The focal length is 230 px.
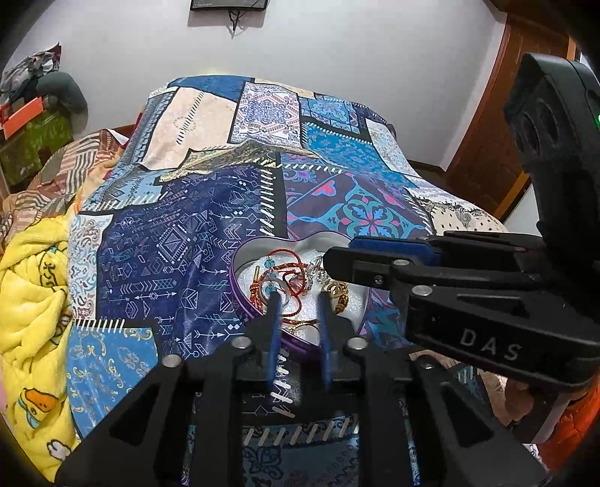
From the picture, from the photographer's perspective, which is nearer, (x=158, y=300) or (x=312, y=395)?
(x=312, y=395)

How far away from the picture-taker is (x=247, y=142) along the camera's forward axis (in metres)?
0.390

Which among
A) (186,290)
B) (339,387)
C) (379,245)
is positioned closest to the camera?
(339,387)

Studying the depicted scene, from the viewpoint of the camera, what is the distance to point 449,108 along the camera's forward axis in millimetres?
1427

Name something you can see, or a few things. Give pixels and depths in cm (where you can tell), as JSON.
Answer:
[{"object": "wooden door", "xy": [498, 124]}, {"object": "purple heart-shaped tin", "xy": [236, 292], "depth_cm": 14.1}, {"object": "patchwork bedspread", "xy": [210, 232], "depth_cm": 18.3}, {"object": "red cord bracelet", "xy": [290, 262]}, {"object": "yellow blanket", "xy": [33, 299]}]

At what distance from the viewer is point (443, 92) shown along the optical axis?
1.300m

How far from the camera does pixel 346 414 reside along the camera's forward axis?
0.370ft

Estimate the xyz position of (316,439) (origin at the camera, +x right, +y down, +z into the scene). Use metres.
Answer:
(0.009, 0.120, 0.101)

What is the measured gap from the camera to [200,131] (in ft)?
1.366

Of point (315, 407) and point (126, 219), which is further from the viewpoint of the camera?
point (126, 219)

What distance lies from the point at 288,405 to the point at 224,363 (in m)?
0.080

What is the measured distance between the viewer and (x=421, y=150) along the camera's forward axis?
1.749m

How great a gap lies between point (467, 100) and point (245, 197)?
2269mm

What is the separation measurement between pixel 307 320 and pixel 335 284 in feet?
0.119

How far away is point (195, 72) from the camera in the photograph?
0.923 meters

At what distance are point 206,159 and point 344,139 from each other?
1.252 ft

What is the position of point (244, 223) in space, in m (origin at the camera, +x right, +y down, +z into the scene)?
(-0.051, -0.016, 0.203)

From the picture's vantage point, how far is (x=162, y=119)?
36.6cm
